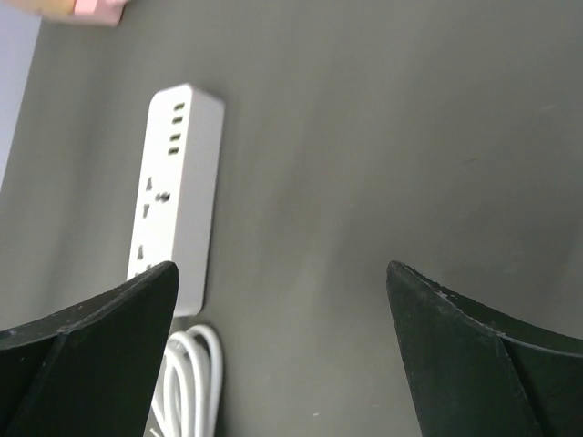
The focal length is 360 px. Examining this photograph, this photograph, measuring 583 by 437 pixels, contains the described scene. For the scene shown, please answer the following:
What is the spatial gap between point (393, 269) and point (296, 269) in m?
0.077

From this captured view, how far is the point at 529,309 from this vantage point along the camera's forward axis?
143 mm

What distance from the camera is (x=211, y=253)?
9.99 inches

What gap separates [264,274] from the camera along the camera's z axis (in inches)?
8.83

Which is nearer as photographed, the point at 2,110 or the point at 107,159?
the point at 107,159

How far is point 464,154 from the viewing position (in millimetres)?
163

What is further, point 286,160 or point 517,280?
point 286,160

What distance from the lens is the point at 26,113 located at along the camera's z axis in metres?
0.513

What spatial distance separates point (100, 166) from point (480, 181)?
350 millimetres

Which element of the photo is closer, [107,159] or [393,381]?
[393,381]

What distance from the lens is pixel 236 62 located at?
0.259m

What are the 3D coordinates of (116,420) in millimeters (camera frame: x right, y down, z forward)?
(-47, 53, 95)

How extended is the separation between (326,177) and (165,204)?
0.110 meters

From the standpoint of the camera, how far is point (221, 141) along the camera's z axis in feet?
0.853

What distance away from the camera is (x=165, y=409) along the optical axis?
0.230 meters

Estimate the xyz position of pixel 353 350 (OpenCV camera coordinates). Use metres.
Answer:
(0.032, 0.067, 0.185)

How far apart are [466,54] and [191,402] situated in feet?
0.813

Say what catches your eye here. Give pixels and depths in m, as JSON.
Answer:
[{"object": "strip", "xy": [178, 196], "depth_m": 0.232}]
